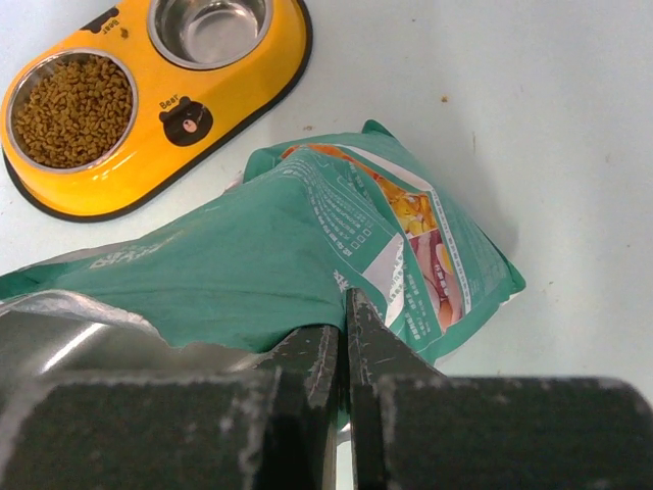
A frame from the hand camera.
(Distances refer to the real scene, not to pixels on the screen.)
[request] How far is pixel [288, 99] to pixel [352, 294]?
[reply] It's about 40.4 centimeters.
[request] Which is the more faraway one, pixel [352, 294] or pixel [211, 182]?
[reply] I think pixel [211, 182].
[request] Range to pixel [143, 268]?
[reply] 13.7 centimeters.
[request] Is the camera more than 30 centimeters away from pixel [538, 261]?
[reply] yes
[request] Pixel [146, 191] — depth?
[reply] Approximately 47.7 centimeters.
